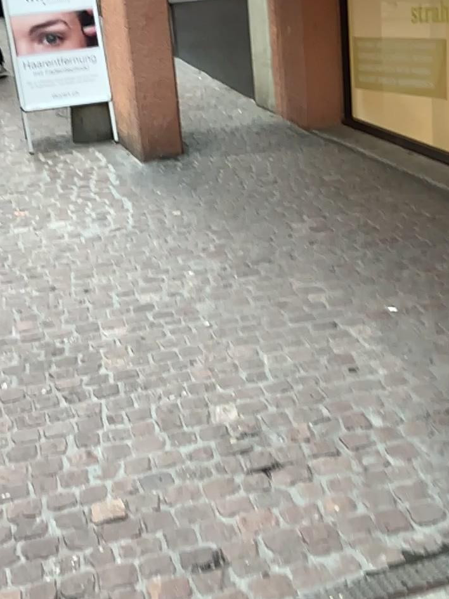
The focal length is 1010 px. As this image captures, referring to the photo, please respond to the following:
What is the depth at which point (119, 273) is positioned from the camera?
453 cm

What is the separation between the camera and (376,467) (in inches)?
114

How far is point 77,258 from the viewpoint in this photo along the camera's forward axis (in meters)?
4.76

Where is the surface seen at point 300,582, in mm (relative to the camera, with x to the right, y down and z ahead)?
(184, 687, 2447)

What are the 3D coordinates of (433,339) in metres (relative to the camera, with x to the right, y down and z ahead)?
(0.75, 0.15, 3.63)

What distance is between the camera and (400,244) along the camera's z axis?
458 centimetres

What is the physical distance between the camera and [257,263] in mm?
4500

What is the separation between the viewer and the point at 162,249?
4.78 metres

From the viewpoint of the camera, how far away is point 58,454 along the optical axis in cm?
313

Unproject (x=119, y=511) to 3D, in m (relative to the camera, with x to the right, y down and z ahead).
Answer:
(-0.29, 0.59, 2.81)

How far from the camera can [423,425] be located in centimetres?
309

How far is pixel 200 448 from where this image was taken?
10.1ft
